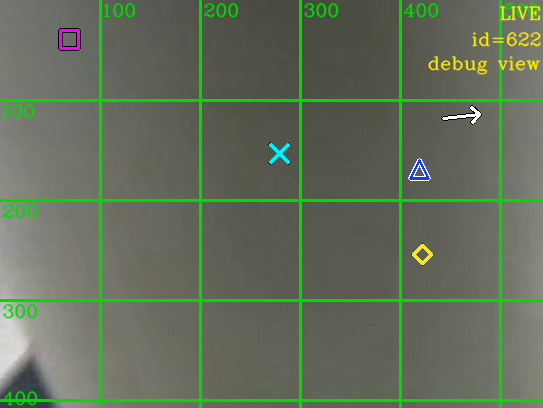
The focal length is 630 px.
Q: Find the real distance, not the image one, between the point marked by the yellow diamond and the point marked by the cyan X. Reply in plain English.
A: The point marked by the cyan X lies at a distance from the point marked by the yellow diamond of about 0.5 in.
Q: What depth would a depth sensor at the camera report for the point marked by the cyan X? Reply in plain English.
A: Looking through the camera, the point marked by the cyan X is about 1.8 in away.
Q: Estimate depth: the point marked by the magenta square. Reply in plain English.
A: Seen from the camera, the point marked by the magenta square lies at a depth of 1.8 in.
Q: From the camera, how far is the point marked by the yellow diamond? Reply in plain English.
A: The distance from the camera to the point marked by the yellow diamond is 1.9 in.
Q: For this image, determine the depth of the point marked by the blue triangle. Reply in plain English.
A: The camera sees the point marked by the blue triangle at a depth of 1.8 in.
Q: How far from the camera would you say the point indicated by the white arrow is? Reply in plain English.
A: The point indicated by the white arrow is at a depth of 1.8 in.
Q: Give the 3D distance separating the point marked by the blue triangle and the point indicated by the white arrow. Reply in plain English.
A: As the crow flies, the point marked by the blue triangle to the point indicated by the white arrow is 0.2 in.
